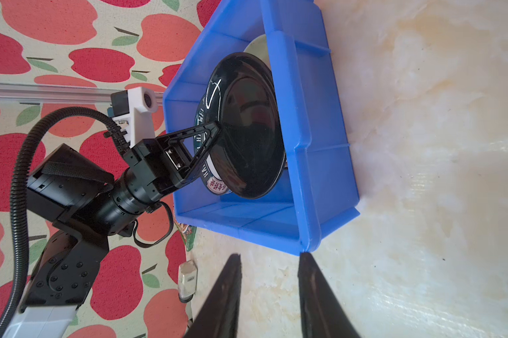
Input: Move the jaws to point at the black plate at <240, 101>: how far each way, in centimeters?
Output: Left: 3.0 cm and up: 0.7 cm.
Input: Left or right: where is the blue bin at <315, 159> relative to the jaws?
Output: Right.
Input: Tell me how much farther the gripper must advance to line up with the black plate at <240, 101>. Use centimeters.
Output: About 19.0 cm.
Input: By how much should the gripper move forward to bring its tips level with the blue bin, in centimeters?
Output: About 10.2 cm.
